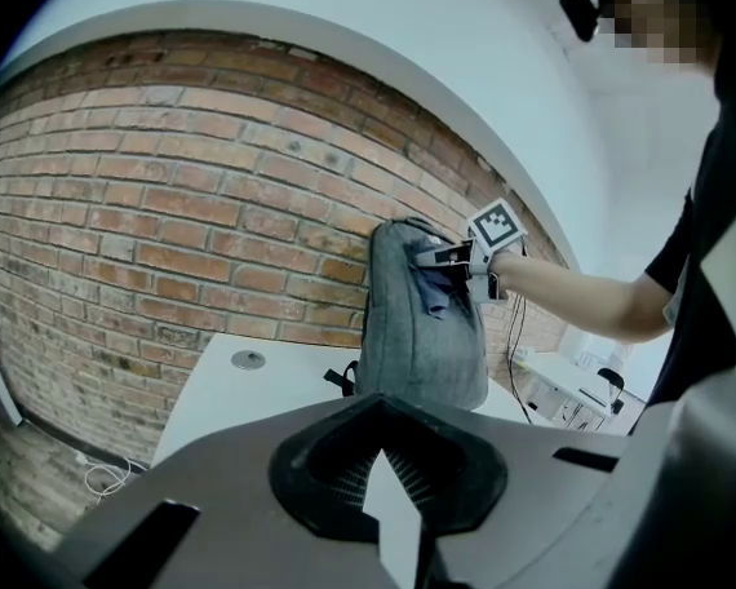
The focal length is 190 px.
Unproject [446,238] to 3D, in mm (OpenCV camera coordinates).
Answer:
(201, -147, 473)

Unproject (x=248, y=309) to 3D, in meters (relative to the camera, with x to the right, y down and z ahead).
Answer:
(-0.268, 0.032, 0.400)

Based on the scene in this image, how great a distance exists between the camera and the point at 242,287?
1.259ft

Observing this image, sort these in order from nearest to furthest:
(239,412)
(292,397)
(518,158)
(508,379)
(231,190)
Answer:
(239,412) → (292,397) → (231,190) → (518,158) → (508,379)

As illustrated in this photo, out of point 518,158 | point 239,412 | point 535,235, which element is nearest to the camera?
point 239,412

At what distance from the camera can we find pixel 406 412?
0.263 ft

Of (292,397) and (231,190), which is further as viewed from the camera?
(231,190)

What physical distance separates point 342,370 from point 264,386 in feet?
0.566

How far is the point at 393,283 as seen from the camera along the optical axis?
1.023ft

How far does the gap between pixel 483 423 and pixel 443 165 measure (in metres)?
0.611

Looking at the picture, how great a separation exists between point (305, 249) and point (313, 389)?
0.943 feet

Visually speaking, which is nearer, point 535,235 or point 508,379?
point 535,235

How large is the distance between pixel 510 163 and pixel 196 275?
85.4cm

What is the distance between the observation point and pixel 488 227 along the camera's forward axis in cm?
25.1

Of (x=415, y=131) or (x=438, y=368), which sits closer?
(x=438, y=368)

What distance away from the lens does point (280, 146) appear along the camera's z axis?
33.4 cm

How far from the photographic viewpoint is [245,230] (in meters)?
0.358

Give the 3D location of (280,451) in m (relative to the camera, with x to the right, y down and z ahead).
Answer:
(-0.029, 0.051, 0.050)

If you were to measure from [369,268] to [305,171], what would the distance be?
25.4cm

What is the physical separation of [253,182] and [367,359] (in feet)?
1.328

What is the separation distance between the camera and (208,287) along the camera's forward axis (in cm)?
35.5

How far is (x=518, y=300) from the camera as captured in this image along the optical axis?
32.03 inches

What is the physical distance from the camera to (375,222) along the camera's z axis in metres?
0.457
